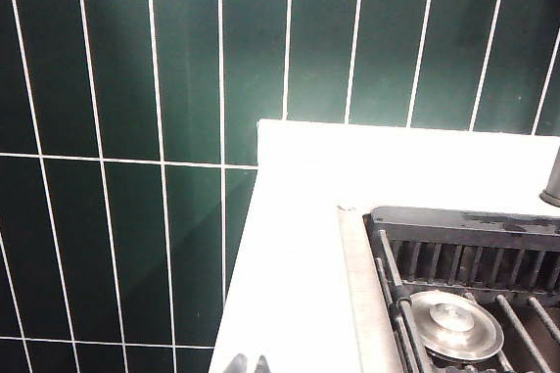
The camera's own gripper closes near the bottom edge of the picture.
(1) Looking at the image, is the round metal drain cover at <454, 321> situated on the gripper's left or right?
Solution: right
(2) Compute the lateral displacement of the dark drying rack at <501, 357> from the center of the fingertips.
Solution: right 17.7 cm
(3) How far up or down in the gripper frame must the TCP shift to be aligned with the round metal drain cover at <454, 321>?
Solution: down 20.3 cm
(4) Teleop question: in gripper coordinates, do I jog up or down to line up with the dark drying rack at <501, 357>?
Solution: down
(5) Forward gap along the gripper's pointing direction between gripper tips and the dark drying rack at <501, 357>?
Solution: 19.1 cm
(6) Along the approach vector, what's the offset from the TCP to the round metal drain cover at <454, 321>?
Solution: 21.7 cm
